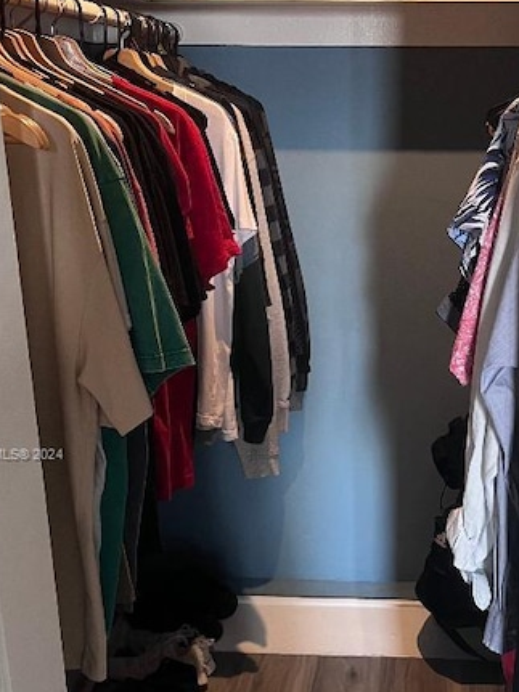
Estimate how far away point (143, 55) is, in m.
2.03
